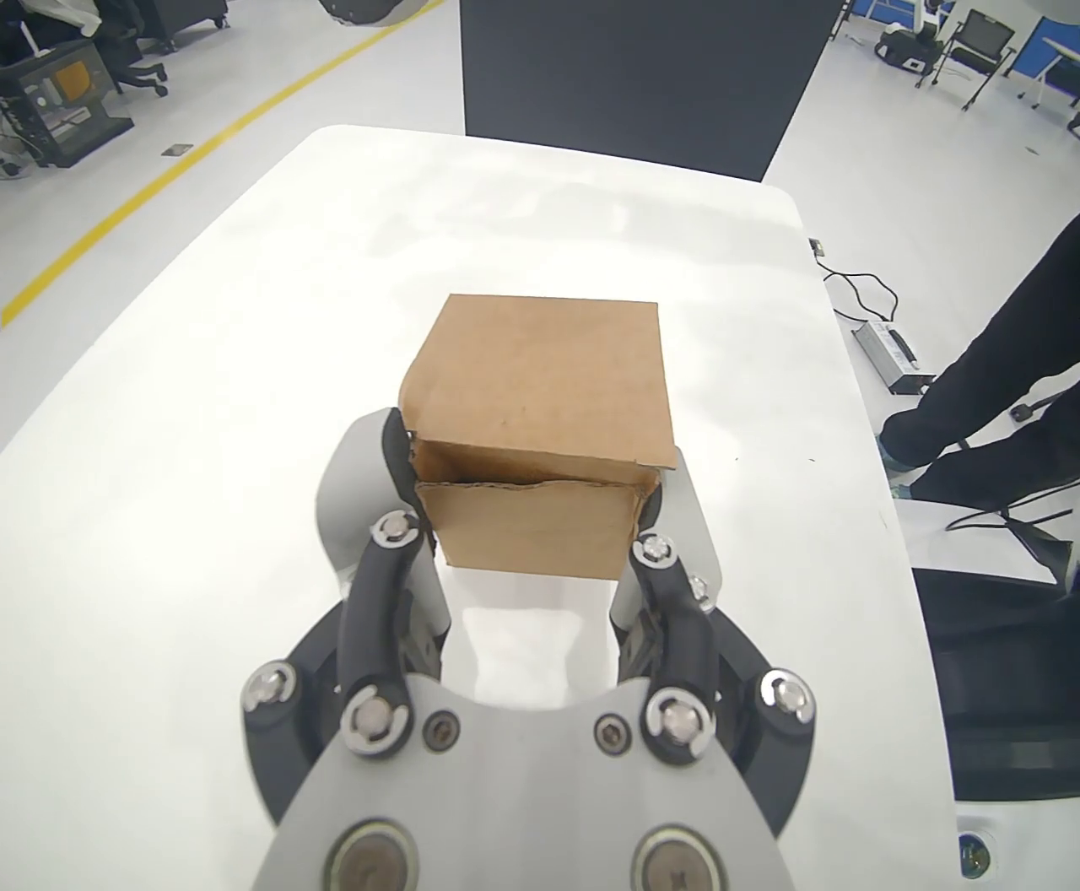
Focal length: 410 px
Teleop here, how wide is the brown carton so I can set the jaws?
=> It's about 7.0 cm across.
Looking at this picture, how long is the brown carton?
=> Roughly 10.3 cm at its longest.
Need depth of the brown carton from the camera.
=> Around 11.4 cm.
